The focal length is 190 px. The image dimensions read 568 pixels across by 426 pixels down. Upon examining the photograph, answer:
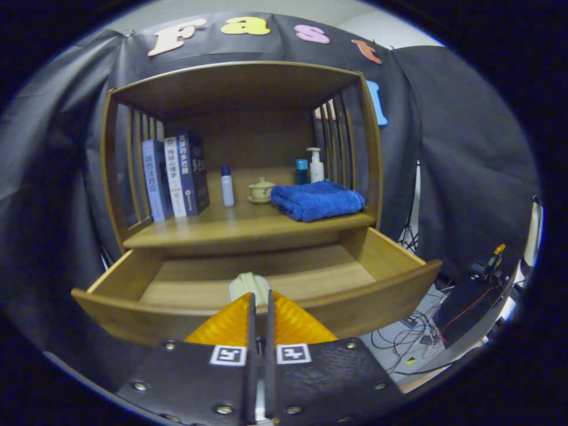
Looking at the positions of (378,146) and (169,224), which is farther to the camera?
(169,224)

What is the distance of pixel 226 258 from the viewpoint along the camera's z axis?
17.92 inches

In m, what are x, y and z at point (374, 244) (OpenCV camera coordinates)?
(0.183, 0.070, 0.355)

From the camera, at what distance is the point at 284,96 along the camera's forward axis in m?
0.479

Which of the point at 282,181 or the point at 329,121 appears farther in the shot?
the point at 282,181

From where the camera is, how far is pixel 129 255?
27.3 cm

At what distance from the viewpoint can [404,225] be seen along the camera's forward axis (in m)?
1.041

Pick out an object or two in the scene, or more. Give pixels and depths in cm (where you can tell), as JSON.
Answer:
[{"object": "lidded cup", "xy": [261, 190], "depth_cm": 54.7}, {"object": "drawer floor", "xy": [306, 278], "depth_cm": 37.4}, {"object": "wooden drawer", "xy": [390, 296]}, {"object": "folded blue towel", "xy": [317, 200], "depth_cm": 37.8}, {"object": "small white bottle", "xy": [227, 187], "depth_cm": 54.4}]

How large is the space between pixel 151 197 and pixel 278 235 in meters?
0.356

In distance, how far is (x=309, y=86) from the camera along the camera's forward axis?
40.1 cm

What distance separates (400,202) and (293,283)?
870mm

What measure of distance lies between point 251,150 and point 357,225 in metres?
0.454

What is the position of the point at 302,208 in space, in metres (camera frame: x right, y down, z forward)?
(0.035, -0.010, 0.369)

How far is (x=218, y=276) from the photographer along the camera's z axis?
38.2 centimetres

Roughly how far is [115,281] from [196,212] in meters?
0.313

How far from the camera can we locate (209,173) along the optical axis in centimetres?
61.4

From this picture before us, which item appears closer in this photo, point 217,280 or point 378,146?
point 378,146

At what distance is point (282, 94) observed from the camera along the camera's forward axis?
0.456 metres
